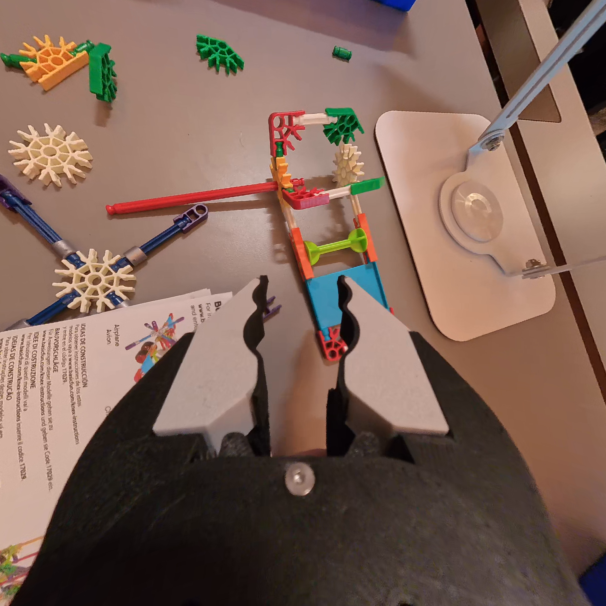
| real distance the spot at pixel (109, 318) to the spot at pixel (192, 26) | 23.9 centimeters |
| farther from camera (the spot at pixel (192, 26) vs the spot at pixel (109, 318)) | the spot at pixel (192, 26) |
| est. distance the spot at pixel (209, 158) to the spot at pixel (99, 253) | 9.9 centimeters |
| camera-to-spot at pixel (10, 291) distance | 14.0 centimeters |
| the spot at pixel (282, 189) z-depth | 17.8 centimeters |
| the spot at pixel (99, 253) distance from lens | 15.6 centimeters |
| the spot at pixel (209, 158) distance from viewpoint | 18.8 centimeters |
